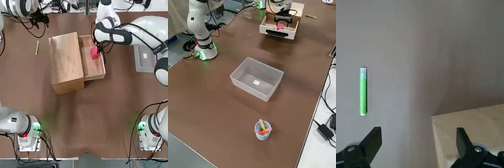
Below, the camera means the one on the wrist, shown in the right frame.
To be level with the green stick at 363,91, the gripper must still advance 8 inches.
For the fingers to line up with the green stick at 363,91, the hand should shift 7 inches left.
